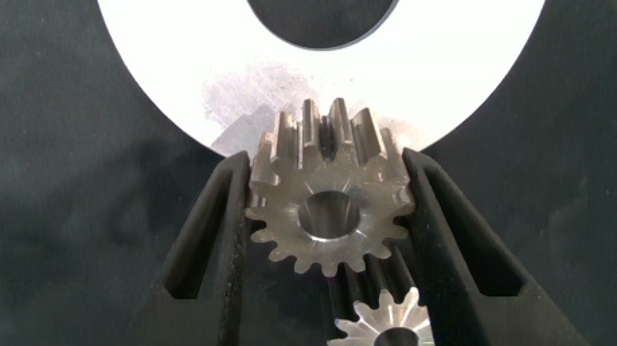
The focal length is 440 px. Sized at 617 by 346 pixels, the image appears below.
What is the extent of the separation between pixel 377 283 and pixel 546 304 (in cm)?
7.5

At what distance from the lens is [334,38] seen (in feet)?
0.455

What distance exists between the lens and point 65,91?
143mm

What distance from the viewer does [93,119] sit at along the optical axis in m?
0.147

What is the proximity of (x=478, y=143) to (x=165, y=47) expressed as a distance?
0.109m

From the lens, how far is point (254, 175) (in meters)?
0.103

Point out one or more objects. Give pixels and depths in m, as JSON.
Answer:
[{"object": "round white plate", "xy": [170, 64], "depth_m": 0.136}, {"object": "smaller gear", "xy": [363, 345], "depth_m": 0.150}]

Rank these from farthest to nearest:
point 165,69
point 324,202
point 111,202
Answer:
1. point 111,202
2. point 165,69
3. point 324,202

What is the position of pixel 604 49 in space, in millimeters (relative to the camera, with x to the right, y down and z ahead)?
(94, -39, 146)

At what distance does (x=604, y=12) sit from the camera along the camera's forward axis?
14.1 centimetres

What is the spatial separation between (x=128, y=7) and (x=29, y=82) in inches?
1.79

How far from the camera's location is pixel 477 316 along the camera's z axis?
0.074 metres

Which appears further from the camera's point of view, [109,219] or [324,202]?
[109,219]

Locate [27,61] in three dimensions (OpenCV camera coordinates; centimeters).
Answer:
(-9.3, -3.7, 13.9)

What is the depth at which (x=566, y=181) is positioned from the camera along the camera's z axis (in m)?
0.164

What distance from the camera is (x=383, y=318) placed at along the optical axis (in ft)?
0.474

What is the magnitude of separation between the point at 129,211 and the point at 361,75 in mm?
98

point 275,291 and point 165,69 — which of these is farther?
point 275,291
